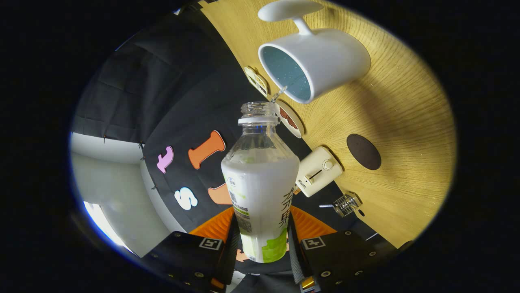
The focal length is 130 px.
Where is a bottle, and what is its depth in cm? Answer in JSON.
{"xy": [261, 163], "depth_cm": 8.1}
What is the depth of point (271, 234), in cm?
9.7
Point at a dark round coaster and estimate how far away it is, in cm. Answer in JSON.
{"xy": [363, 151], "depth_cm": 20.1}
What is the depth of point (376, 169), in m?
0.184
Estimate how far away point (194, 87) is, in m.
0.873
